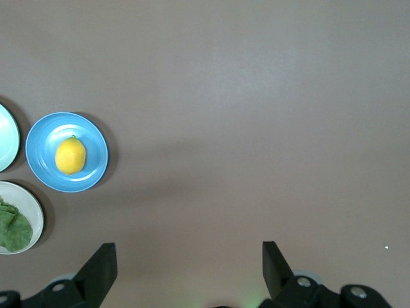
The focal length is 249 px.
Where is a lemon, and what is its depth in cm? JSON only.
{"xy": [70, 156], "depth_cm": 55.8}
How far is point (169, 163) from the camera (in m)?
0.62
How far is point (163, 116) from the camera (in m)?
0.60
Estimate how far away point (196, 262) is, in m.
0.68
